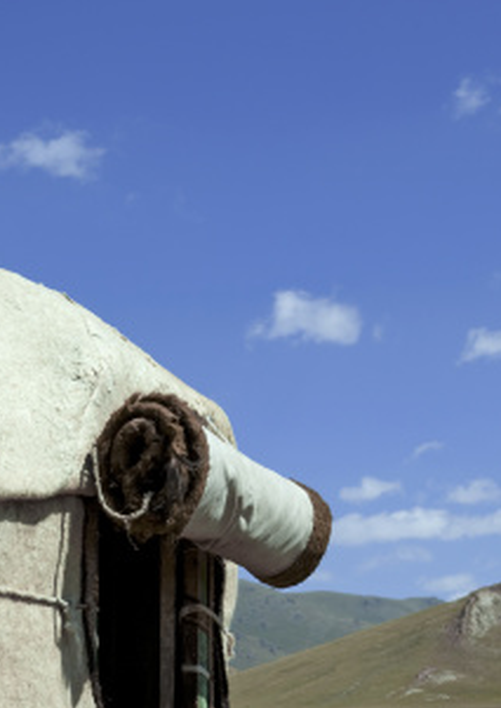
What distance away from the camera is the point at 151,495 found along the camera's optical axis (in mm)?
4657

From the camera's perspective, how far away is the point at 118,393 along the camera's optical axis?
4944mm

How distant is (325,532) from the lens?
5.94 metres

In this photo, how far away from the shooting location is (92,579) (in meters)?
4.82

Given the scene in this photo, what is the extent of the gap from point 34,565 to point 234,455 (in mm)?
850

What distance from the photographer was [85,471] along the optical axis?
4.70 m

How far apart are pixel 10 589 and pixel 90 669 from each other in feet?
1.52

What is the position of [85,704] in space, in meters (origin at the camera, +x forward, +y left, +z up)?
(4.71, 0.50, -1.06)

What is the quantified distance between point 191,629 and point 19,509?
1250 mm

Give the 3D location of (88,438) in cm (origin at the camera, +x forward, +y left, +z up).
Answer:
(474, 49, -26)

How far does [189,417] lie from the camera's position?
4.74 meters

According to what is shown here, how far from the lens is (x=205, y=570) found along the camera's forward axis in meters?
5.63

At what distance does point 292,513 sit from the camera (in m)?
5.64

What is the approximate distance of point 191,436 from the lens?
15.5 feet

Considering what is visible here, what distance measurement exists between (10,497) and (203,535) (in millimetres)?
887

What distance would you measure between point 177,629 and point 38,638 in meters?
1.04

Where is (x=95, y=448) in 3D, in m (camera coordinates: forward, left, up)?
(4.74, 0.47, -0.29)
